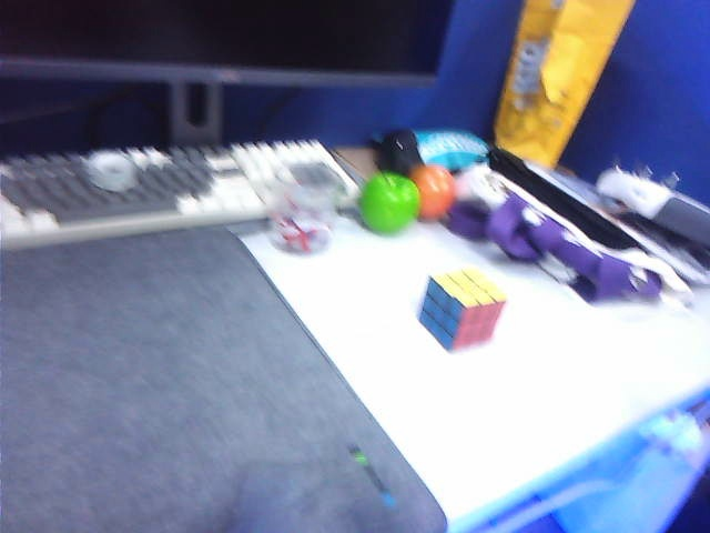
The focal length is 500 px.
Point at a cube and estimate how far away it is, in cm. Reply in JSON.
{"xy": [462, 305], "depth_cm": 46.1}
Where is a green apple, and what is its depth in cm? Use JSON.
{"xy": [391, 194], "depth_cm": 63.9}
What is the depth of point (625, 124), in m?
0.849
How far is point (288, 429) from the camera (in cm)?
35.3
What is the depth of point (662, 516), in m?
0.684
